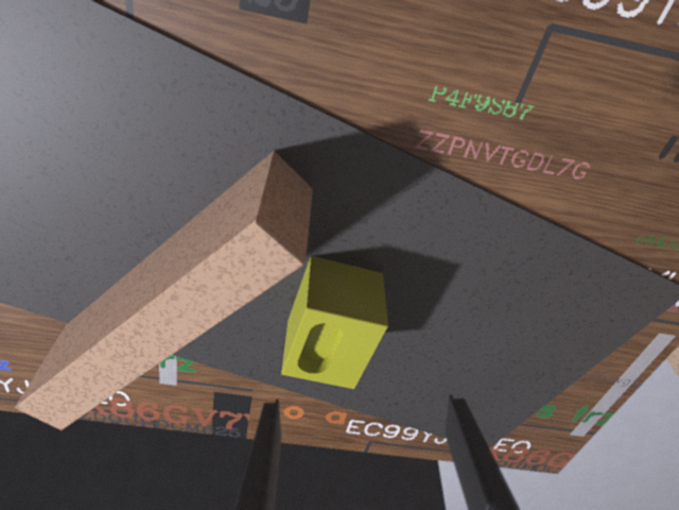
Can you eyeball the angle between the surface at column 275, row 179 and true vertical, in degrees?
0 degrees

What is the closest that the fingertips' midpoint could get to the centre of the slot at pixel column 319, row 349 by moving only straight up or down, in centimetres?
10.4 cm

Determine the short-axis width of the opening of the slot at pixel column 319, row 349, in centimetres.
2.0 cm

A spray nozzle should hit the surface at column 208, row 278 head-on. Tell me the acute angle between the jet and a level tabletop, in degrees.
90 degrees

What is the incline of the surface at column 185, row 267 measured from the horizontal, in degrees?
90 degrees

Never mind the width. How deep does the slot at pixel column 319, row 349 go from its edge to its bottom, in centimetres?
1.1 cm

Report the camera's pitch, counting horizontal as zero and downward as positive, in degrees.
52 degrees

